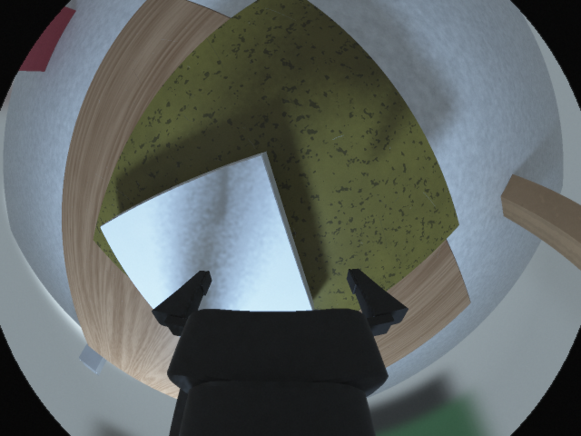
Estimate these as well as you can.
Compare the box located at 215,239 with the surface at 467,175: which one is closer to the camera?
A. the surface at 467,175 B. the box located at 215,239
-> B
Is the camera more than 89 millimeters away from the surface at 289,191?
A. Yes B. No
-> A
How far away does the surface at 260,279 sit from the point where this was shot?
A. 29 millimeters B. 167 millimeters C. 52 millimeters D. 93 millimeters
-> B
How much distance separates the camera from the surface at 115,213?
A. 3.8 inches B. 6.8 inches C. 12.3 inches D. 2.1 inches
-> B
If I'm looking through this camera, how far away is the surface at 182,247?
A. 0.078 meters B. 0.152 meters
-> B
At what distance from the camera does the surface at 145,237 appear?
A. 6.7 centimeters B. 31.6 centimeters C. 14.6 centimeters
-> C
